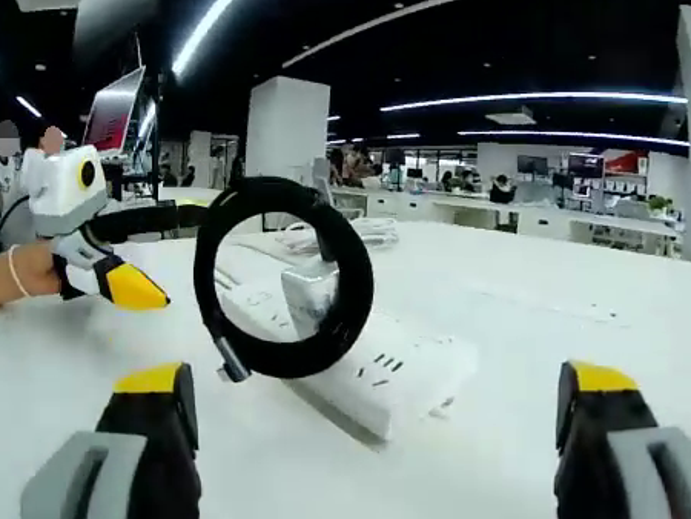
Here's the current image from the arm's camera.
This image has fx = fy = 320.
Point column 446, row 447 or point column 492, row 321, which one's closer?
Point column 446, row 447.
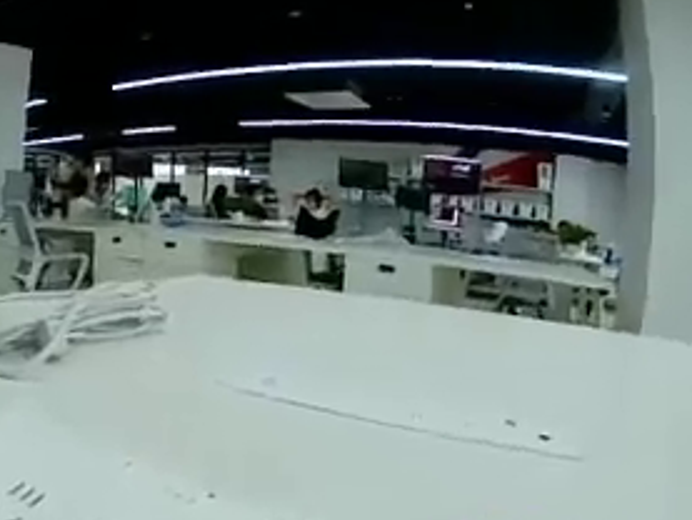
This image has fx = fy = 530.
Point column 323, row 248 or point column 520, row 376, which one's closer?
Point column 520, row 376.
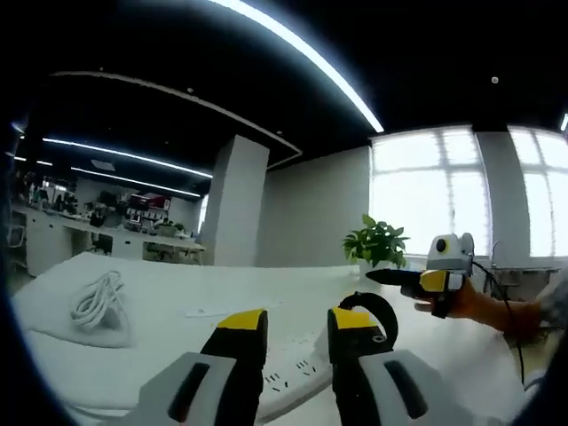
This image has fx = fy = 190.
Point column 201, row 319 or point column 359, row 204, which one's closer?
Point column 201, row 319.
